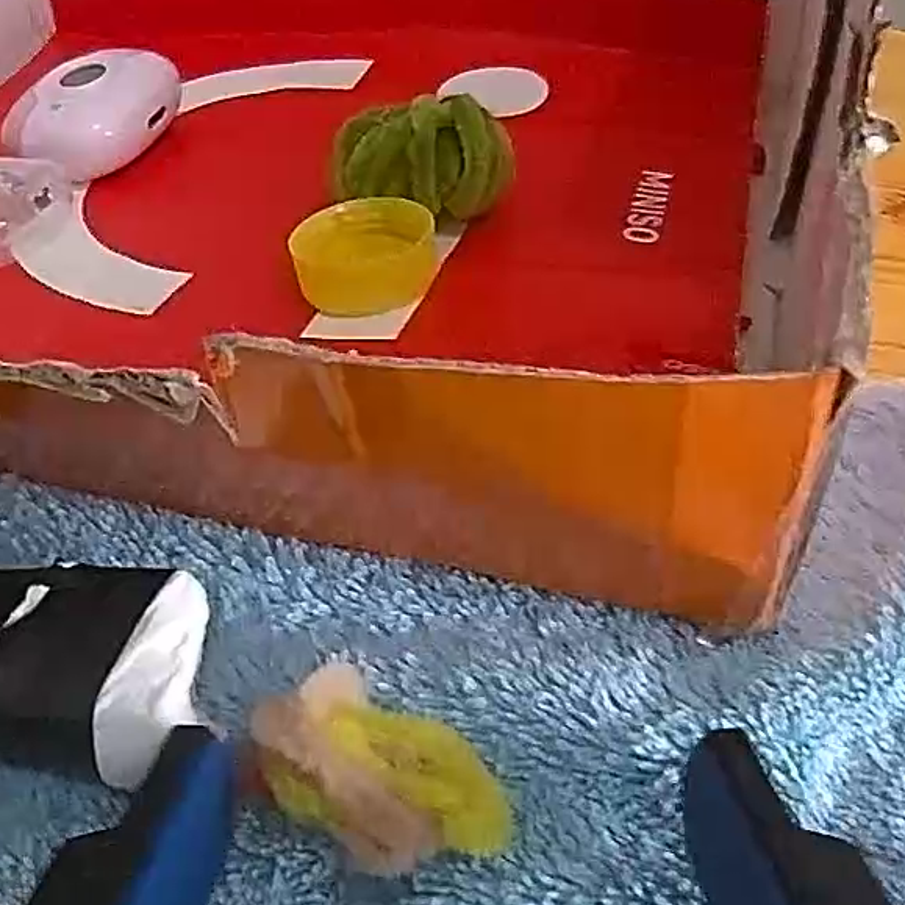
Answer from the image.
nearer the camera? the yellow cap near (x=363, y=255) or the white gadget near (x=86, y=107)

The yellow cap

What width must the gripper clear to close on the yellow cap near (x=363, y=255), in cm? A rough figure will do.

3 cm

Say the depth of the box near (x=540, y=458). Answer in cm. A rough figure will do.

12 cm

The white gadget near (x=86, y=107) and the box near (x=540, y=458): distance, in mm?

185 mm

